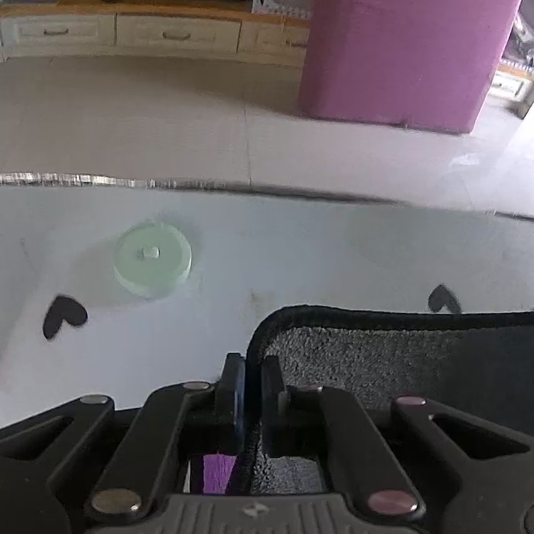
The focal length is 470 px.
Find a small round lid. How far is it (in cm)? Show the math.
Position in the image: (153, 258)
Edges: (114, 261), (191, 261)
Size in the image = 191 - 114 = 77 px
Actual size: about 5.0 cm
Depth = focal length * actual size / size in the image = 470 * 5.0 / 77 = 30.5 cm
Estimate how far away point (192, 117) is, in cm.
157.0
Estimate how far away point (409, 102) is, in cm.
165.1
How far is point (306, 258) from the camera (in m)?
0.323
